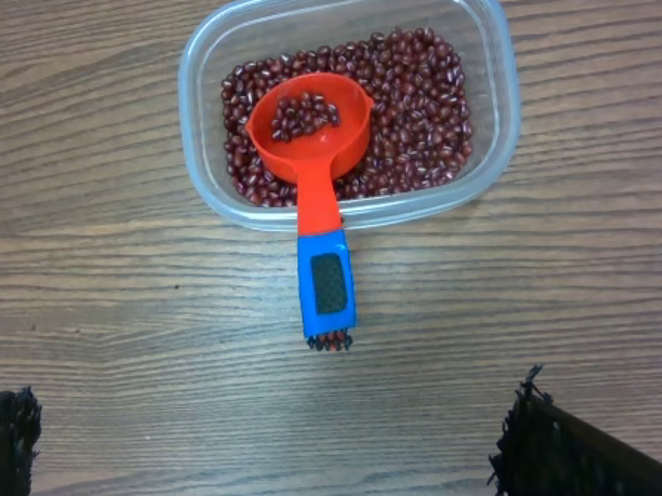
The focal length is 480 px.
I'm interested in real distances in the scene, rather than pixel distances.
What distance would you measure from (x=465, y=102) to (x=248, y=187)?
0.125 m

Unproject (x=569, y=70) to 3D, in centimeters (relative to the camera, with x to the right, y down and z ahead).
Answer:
(13.9, -10.5, 29.7)

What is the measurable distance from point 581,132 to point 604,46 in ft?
0.172

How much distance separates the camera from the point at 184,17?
0.311 m

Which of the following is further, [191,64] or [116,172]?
[116,172]

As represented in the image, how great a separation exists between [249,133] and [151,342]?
15.2 cm

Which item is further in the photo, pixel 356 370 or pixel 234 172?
pixel 356 370

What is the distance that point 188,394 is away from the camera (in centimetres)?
30.1

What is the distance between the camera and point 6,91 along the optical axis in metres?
0.315

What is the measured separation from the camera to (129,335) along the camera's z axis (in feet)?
0.997

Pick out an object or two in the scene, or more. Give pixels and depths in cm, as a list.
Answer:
- tub (495,111): 23.2 cm
- scoop (310,126): 27.6 cm

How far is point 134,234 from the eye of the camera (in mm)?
306

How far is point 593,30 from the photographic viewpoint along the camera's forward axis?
0.976 ft

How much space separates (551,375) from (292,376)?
0.150m

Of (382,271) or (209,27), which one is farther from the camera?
(382,271)

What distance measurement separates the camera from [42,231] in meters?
0.310

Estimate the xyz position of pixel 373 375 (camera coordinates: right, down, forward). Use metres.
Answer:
(0.025, 0.077, 0.296)

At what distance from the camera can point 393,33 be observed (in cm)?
26.8
